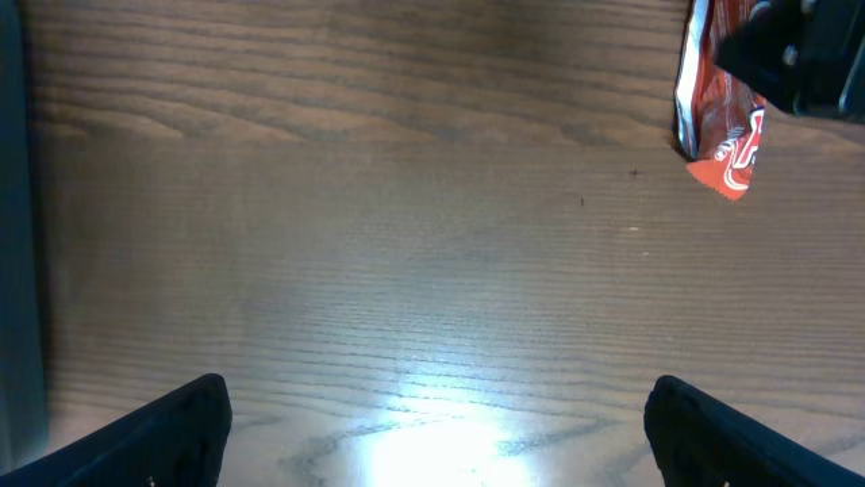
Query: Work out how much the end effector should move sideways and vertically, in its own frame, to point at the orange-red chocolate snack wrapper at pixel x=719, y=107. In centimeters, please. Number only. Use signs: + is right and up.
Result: 18.0, 2.9
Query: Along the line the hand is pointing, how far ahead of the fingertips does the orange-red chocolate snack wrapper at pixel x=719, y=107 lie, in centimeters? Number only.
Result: 21.6
